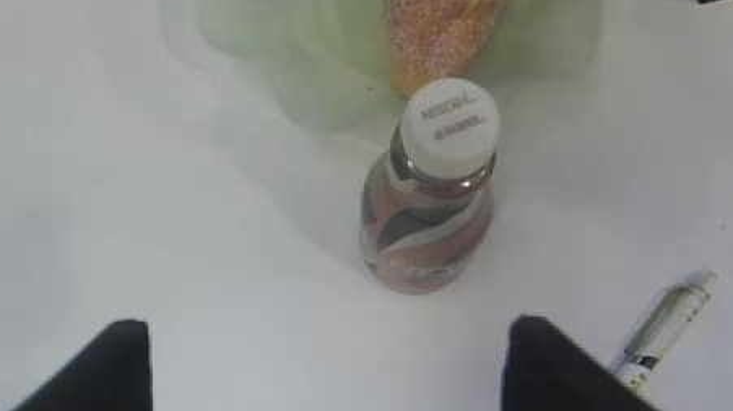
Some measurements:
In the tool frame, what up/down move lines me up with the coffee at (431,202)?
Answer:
down by 43 mm
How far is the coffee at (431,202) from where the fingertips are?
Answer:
174 mm
